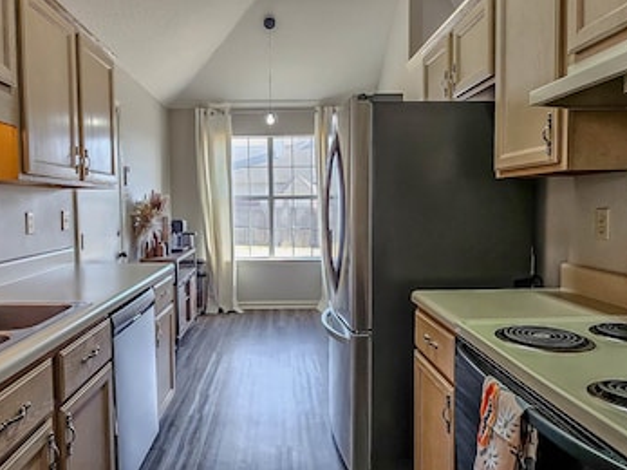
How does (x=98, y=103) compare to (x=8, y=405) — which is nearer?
(x=8, y=405)

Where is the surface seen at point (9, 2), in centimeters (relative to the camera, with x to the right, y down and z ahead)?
(-101, -77, 179)

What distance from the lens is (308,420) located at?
3.15 m

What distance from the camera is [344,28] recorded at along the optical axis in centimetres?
531

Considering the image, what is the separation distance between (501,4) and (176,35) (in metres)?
2.86

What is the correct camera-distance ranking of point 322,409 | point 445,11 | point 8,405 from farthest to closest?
1. point 445,11
2. point 322,409
3. point 8,405

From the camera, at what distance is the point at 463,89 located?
8.83 feet

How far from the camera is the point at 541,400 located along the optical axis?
1.19 m

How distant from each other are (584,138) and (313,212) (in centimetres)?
490

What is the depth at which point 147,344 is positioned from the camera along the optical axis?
8.21 feet

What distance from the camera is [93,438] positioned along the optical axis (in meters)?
1.83

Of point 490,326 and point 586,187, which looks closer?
point 490,326

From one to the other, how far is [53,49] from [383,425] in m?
2.07

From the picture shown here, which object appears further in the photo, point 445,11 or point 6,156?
point 445,11

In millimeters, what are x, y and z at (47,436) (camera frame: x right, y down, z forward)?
(-718, 544, 1448)

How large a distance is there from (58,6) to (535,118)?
1.87 meters

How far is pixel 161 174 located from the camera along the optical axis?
5842mm

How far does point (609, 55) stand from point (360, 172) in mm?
1147

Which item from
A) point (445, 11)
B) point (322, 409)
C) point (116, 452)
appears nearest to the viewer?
point (116, 452)

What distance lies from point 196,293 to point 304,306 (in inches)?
55.8

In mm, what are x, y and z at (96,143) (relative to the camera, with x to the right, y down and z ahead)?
(-1081, -453, 2691)

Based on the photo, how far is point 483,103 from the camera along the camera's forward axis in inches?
92.5

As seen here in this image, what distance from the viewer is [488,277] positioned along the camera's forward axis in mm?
2392
